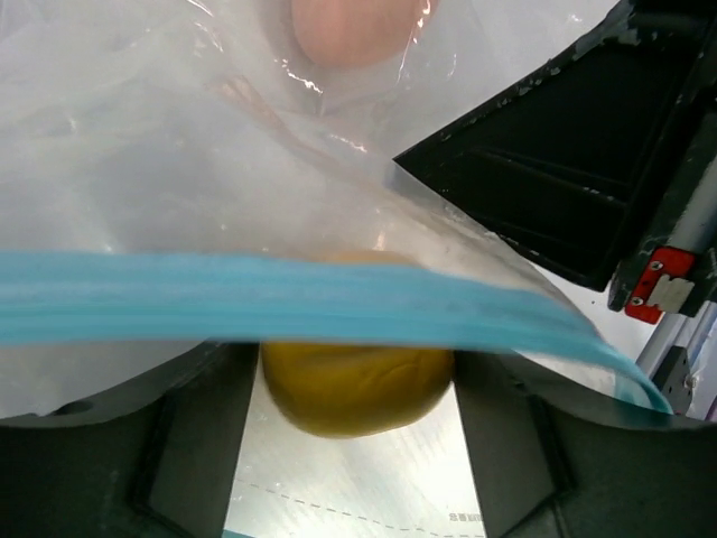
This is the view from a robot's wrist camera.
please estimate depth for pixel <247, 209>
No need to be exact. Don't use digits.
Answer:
six inches
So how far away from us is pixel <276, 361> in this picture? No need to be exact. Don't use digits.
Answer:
five inches
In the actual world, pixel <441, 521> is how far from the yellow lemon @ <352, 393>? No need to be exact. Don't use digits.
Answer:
six inches
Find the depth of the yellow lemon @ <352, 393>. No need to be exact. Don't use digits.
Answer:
four inches
